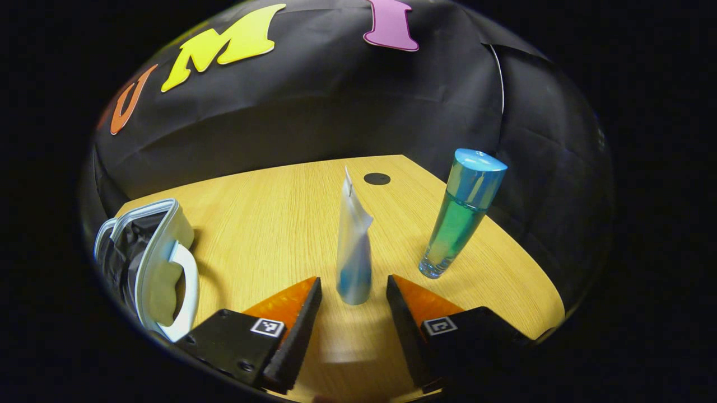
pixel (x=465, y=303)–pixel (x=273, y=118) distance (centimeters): 47.8
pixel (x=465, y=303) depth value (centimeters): 12.7
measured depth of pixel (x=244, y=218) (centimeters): 24.1
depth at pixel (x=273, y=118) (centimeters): 31.8
